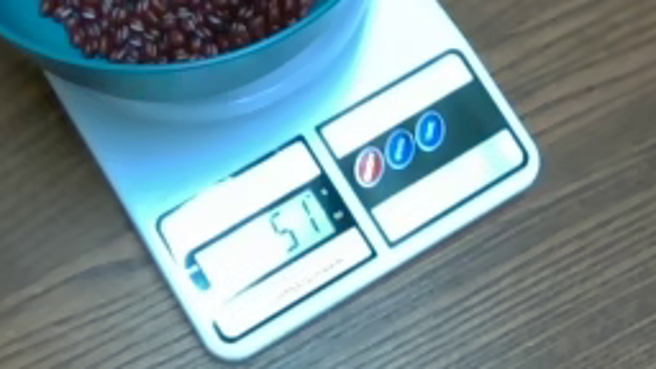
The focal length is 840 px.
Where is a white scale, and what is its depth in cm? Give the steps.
Position in the image: (293, 183)
Endpoints: (136, 225), (459, 36)
Size in pixels = √((459 − 136)² + (225 − 36)²) = 374 px
Physical size ≈ 15.0 cm
Distance from the camera = focal length × physical size ÷ size in pixels = 840 × 15.0 ÷ 374 = 33.7 cm
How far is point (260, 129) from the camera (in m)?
0.328
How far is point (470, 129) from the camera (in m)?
0.330
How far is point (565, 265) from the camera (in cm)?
33.3
